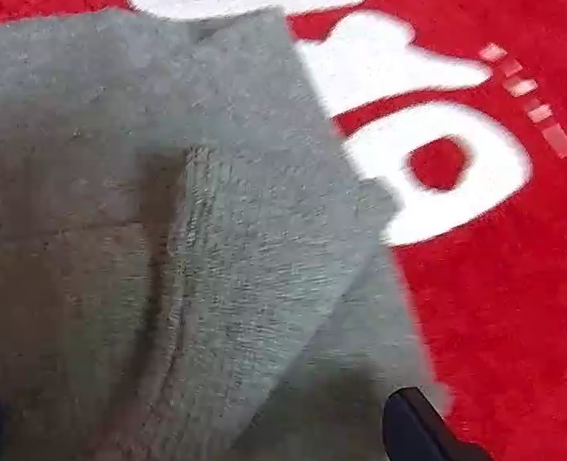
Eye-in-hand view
What's the range from the camera to the red sofa seat near (548, 282), in inches? Just the number. 7.9
How far back from the lens is pixel (238, 384), in inches? Just the number. 4.8
Depth to pixel (119, 38), please. I need it in inches. Just the number. 7.1
How far is pixel (212, 458) from where the picture was taken, in inches? Just the number. 4.5
